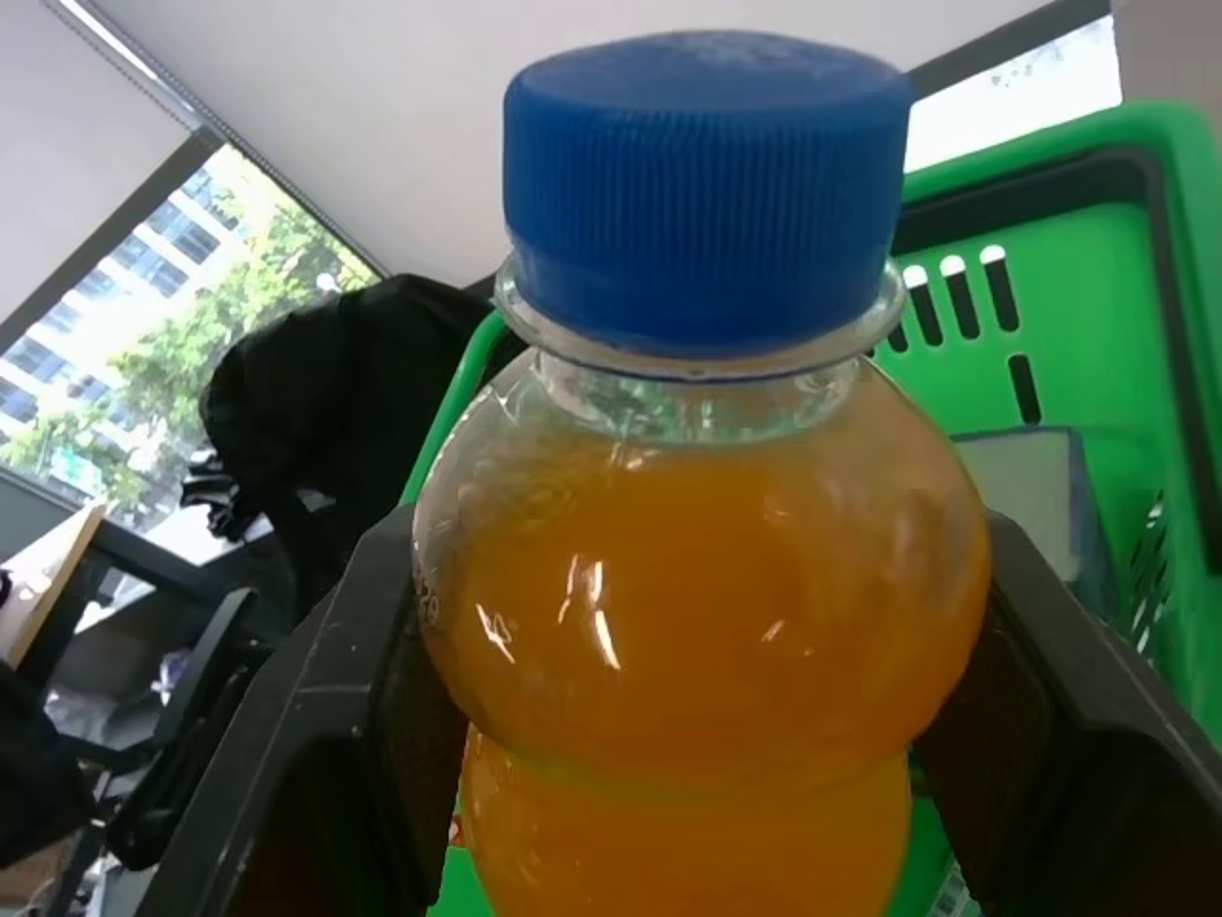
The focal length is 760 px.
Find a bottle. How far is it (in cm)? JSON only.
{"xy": [804, 619], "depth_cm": 6.2}
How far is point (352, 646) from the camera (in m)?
0.06
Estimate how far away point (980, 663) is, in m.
0.07
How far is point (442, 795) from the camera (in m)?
0.07
